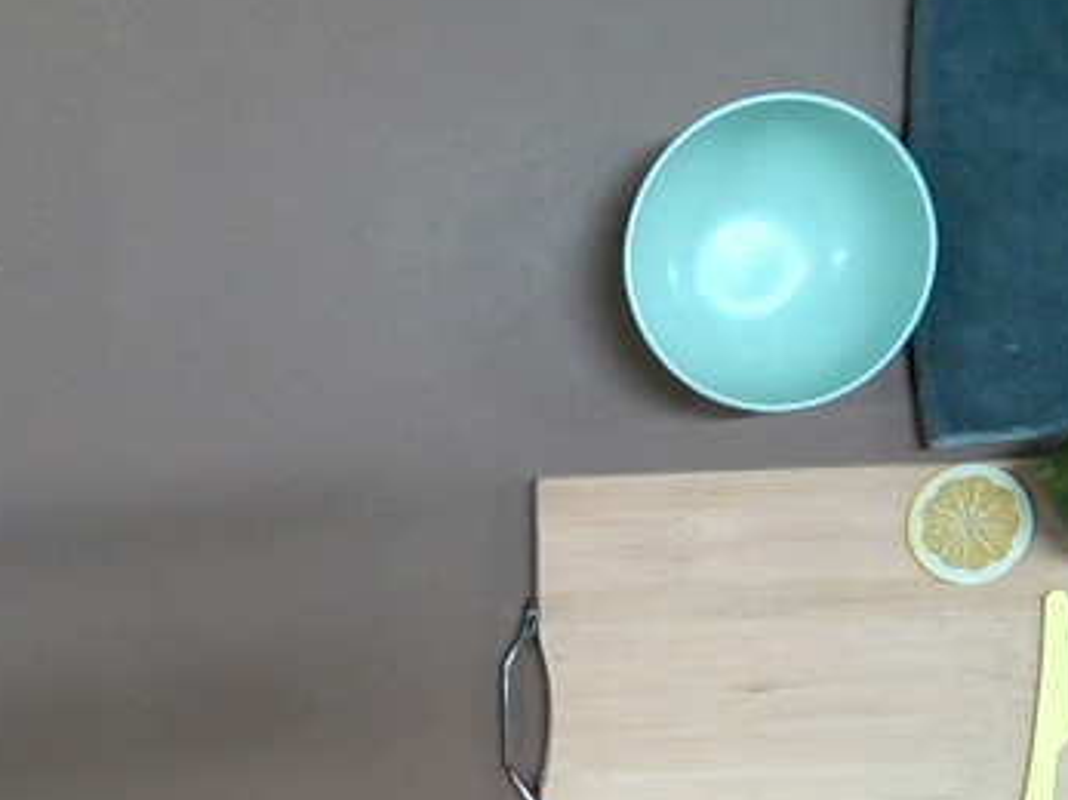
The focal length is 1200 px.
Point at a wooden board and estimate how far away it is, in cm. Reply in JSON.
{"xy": [792, 712], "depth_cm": 58.5}
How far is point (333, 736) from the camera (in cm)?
60.0
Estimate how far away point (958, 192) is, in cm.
54.6
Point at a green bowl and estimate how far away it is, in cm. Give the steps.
Position in the image: (780, 232)
Opposite edges: (781, 93), (781, 410)
Span in pixels = 410 - 93 = 317 px
Physical span ~ 13.6 cm
Depth = focal length * physical span / span in pixels = 1200 * 13.6 / 317 = 51.5 cm
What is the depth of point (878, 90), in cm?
54.2
